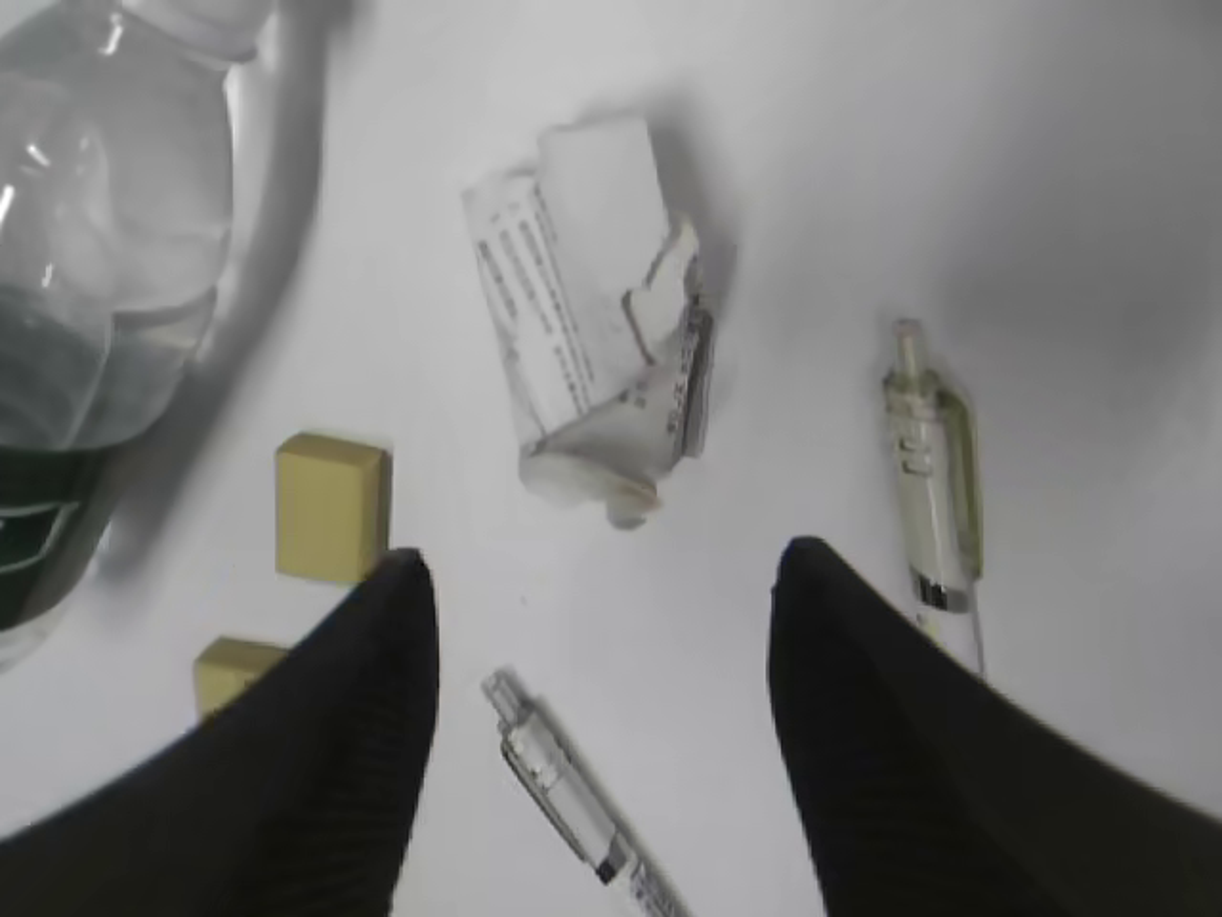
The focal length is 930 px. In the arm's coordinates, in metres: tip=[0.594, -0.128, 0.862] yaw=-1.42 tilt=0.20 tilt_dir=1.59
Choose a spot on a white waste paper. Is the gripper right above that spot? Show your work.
White waste paper: at (587, 266)
Spot straight below the gripper: (676, 392)
Error right in the image ~ -0.014 m
Error up in the image ~ 0.032 m
Image right, in the arm's axes = (cos(yaw), sin(yaw)) = (cos(-1.42), sin(-1.42)) = (0.150, -0.989)
Image up, in the arm's axes = (-sin(yaw), cos(yaw)) = (0.989, 0.150)
Move = error right * image right + error up * image up = -0.014 * (0.150, -0.989) + 0.032 * (0.989, 0.150) = (0.030, 0.019) m
Target = tip + move = (0.594, -0.128) + (0.030, 0.019) = (0.624, -0.109) m
Length of the move = sqrt(0.030**2 + 0.019**2) = 0.036 m
Lined up (within 0.02 m)? 0.036 >= 0.02, so no
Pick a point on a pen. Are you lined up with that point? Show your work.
Pen: at (531, 749)
Spot straight below the gripper: (676, 392)
Error right in the image ~ -0.033 m
Error up in the image ~ -0.095 m
Image right, in the arm's axes = (cos(yaw), sin(yaw)) = (cos(-1.42), sin(-1.42)) = (0.150, -0.989)
Image up, in the arm's axes = (-sin(yaw), cos(yaw)) = (0.989, 0.150)
Move = error right * image right + error up * image up = -0.033 * (0.150, -0.989) + (-0.095) * (0.989, 0.150) = (-0.099, 0.018) m
Target = tip + move = (0.594, -0.128) + (-0.099, 0.018) = (0.495, -0.110) m
Length of the move = sqrt((-0.099)**2 + 0.018**2) = 0.101 m
Lined up (within 0.02 m)? 0.101 >= 0.02, so no
